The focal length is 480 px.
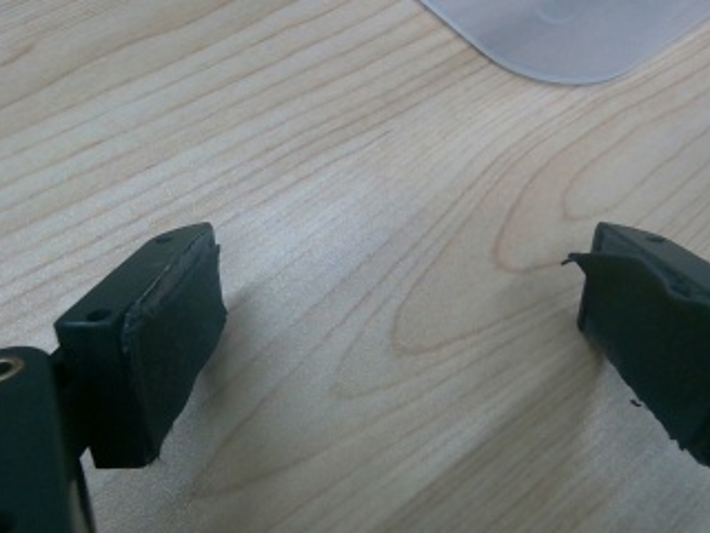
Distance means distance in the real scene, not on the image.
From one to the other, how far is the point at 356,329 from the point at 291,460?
2.9 centimetres

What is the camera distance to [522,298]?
0.11 metres

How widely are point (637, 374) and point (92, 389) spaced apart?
0.279 feet

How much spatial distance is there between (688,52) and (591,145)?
0.160 feet

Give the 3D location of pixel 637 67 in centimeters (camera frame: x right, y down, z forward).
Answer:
(8.1, -5.7, 13.4)

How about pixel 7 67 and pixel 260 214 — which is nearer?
pixel 260 214

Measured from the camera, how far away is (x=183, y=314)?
0.08 metres

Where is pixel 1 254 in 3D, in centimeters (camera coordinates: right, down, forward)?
(-8.3, -0.3, 11.5)

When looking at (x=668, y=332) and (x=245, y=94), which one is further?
(x=245, y=94)

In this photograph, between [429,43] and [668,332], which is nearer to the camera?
[668,332]

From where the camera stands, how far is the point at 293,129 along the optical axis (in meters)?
0.13

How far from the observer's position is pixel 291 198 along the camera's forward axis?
0.12 metres

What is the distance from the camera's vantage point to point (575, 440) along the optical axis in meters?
0.10

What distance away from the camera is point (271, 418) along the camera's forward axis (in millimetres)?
98

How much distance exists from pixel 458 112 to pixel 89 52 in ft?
0.35

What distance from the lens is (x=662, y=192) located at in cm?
11.8

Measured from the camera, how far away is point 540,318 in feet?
0.34

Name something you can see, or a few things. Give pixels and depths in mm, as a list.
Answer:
- toolbox (575, 34): 138 mm
